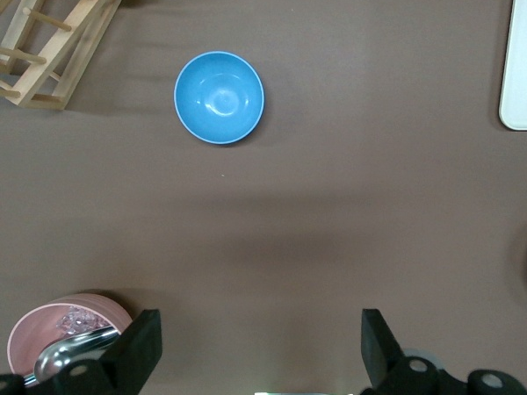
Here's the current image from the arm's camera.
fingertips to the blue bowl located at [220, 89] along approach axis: 39 centimetres
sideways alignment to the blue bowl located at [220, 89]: left by 9 centimetres
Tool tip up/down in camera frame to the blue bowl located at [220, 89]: up
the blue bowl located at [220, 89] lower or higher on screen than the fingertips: higher
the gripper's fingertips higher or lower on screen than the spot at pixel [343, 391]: higher
